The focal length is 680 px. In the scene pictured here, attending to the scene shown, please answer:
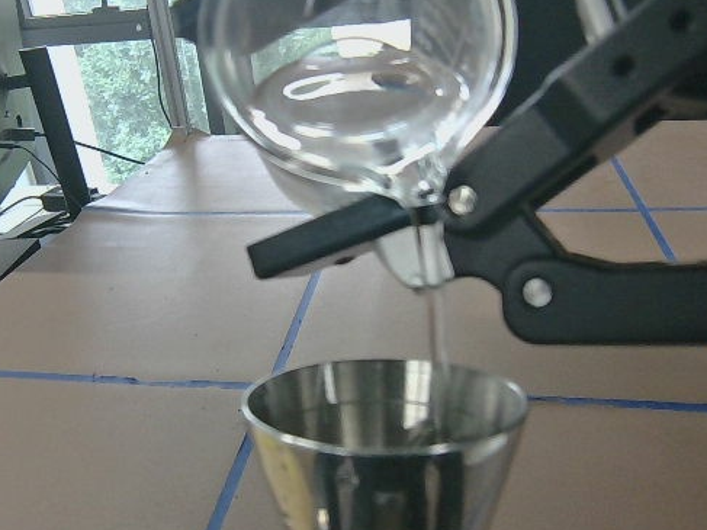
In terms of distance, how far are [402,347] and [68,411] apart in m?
0.31

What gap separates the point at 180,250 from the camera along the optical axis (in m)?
0.88

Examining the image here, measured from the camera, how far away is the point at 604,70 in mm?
149

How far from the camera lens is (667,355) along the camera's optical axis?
61.4 centimetres

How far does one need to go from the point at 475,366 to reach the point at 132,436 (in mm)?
304

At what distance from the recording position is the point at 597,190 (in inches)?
37.76

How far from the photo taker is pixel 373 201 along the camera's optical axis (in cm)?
18.9

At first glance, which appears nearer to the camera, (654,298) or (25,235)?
(654,298)

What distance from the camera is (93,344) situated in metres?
0.69

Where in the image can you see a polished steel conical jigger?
(383, 504)

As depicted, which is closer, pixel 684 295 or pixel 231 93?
pixel 684 295

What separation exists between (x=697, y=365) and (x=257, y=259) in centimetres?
52.0

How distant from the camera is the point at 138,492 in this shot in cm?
49.9

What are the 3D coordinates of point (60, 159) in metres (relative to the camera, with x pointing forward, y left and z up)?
(1.078, 0.475, 0.172)

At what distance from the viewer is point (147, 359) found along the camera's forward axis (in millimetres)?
656

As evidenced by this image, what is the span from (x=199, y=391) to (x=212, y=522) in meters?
0.16

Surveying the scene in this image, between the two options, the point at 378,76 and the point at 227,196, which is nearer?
the point at 378,76

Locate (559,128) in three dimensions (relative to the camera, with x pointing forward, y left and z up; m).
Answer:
(0.156, -0.047, 0.031)

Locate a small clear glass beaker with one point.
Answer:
(353, 54)
